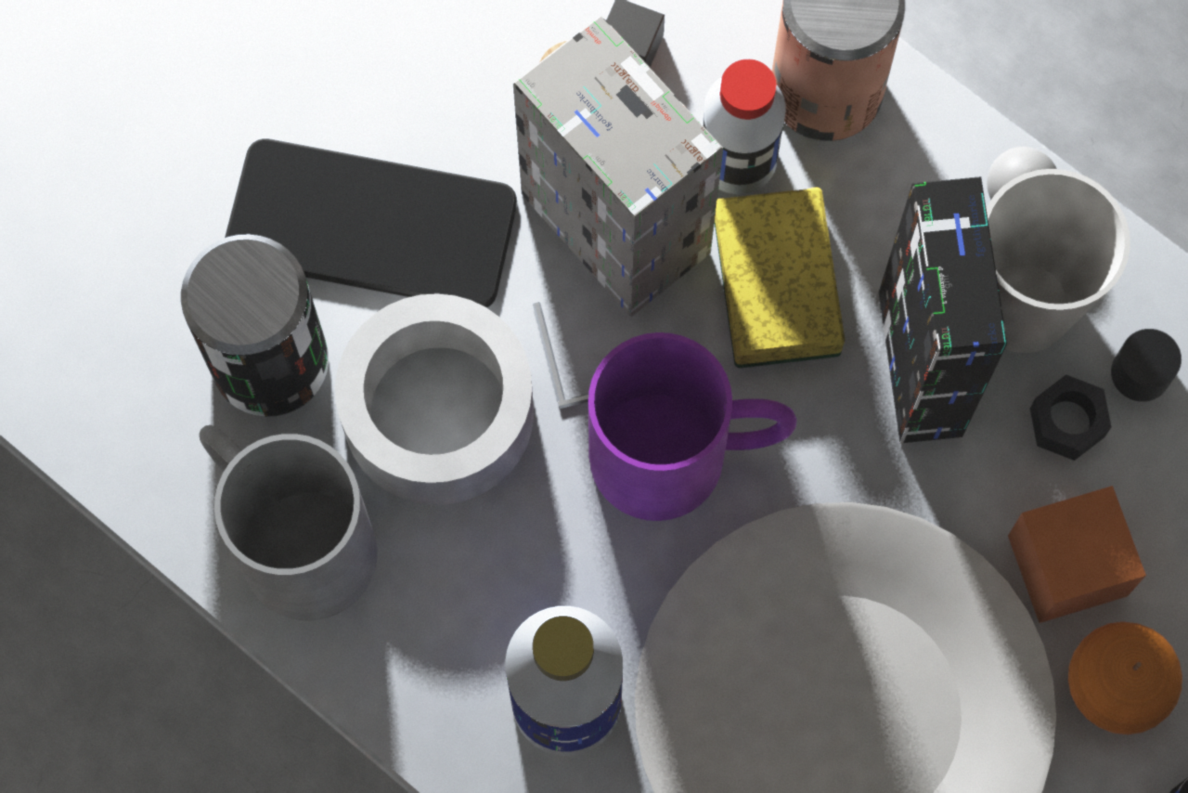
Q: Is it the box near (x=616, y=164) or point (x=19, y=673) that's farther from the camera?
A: point (x=19, y=673)
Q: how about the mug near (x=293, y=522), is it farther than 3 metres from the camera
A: no
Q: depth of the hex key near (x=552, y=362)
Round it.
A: 1.5 metres
